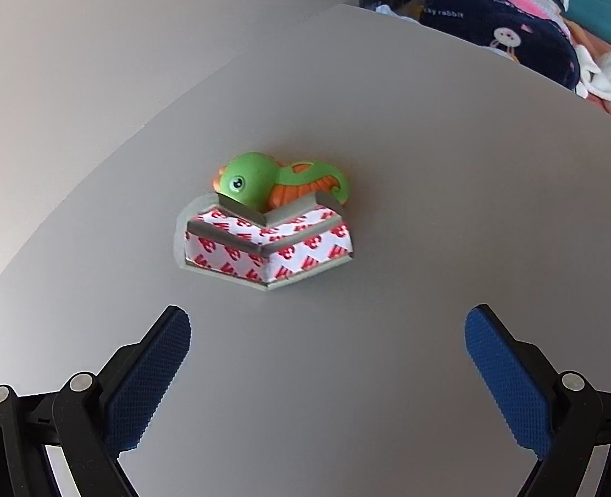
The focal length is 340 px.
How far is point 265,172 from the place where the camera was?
184 millimetres

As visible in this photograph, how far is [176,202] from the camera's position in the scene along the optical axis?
0.700ft

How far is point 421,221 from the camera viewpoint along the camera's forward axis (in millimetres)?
195

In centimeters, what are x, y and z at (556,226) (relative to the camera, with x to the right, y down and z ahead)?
(17.1, -1.2, 18.5)

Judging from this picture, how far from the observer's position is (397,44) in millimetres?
301

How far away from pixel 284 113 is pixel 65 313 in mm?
217

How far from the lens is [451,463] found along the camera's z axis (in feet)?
0.421

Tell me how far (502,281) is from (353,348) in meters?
0.094

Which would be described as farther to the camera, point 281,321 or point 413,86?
point 413,86

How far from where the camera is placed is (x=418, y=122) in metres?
0.238

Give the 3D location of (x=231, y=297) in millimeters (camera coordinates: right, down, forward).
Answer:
(-40, 27, 179)

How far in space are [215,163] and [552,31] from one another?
0.571 meters

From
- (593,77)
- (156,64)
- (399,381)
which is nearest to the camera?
(399,381)

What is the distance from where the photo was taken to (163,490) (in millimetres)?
128

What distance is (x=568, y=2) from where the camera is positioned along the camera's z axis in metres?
0.924

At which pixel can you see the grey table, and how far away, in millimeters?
(438, 148), 223 millimeters

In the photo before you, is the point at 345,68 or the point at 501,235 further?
the point at 345,68

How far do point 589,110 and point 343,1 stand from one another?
342mm
